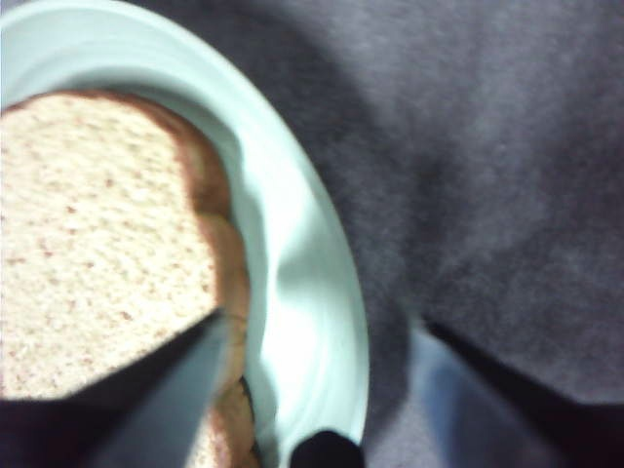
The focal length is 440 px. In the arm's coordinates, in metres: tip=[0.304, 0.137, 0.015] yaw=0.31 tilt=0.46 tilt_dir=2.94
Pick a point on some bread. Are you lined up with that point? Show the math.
Bread: pixel (122, 248)
Where the gripper would land: (325, 312)
Gap right in the image: about -0.061 m
Gap up in the image: about 0.020 m
Image right, in the arm's axes = (cos(yaw), sin(yaw)) = (cos(0.31), sin(0.31)) = (0.952, 0.305)
Image up, in the arm's axes = (-sin(yaw), cos(yaw)) = (-0.305, 0.952)
Move = gap right * image right + gap up * image up = -0.061 * (0.952, 0.305) + 0.020 * (-0.305, 0.952) = (-0.064, 0.000) m
Target = tip + move = (0.304, 0.137) + (-0.064, 0.000) = (0.240, 0.137) m
Length of the move = sqrt((-0.064)^2 + 0.000^2) = 0.064 m
Lined up (within 0.02 m)? 0.064 >= 0.02, so no
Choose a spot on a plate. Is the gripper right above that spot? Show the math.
Plate: pixel (306, 372)
Where the gripper would land: (325, 312)
Gap right in the image: about -0.007 m
Gap up in the image: about -0.023 m
Image right, in the arm's axes = (cos(yaw), sin(yaw)) = (cos(0.31), sin(0.31)) = (0.952, 0.305)
Image up, in the arm's axes = (-sin(yaw), cos(yaw)) = (-0.305, 0.952)
Move = gap right * image right + gap up * image up = -0.007 * (0.952, 0.305) + (-0.023) * (-0.305, 0.952) = (0.000, -0.024) m
Target = tip + move = (0.304, 0.137) + (0.000, -0.024) = (0.304, 0.113) m
Length of the move = sqrt(0.000^2 + (-0.024)^2) = 0.024 m
Lined up (within 0.02 m)? 0.024 >= 0.02, so no
